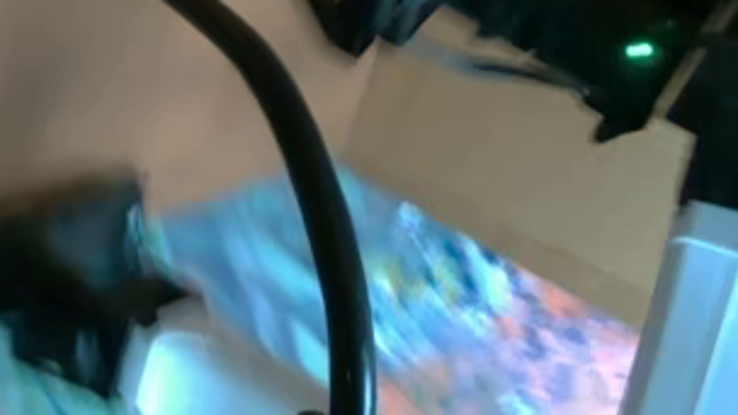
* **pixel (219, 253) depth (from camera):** 1143 millimetres
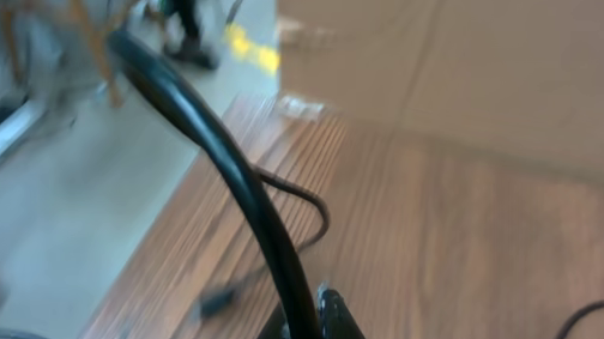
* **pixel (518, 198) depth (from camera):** 407 millimetres
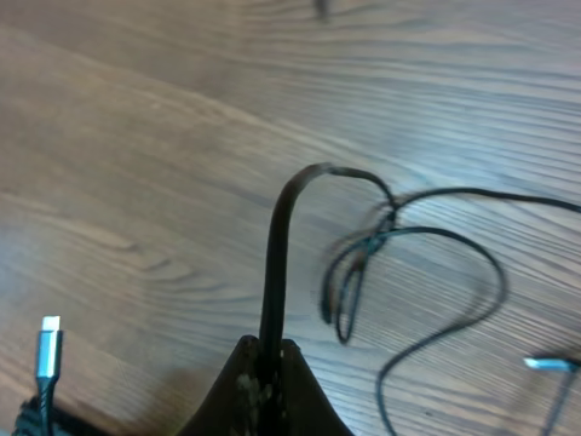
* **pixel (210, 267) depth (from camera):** 379 millimetres
